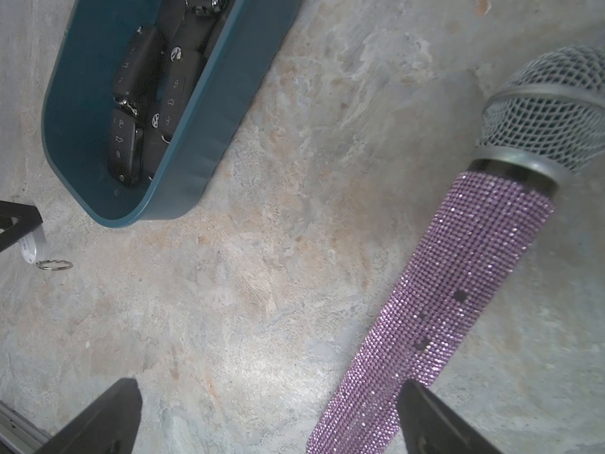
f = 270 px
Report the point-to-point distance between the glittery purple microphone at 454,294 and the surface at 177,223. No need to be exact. roughly 225 millimeters
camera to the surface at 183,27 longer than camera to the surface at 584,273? yes
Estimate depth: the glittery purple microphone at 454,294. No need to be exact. roughly 140 millimeters
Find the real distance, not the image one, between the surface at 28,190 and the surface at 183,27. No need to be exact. roughly 343 millimeters
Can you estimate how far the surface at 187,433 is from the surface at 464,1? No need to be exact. roughly 373 millimeters
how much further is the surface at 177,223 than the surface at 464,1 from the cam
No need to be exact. roughly 68 millimeters
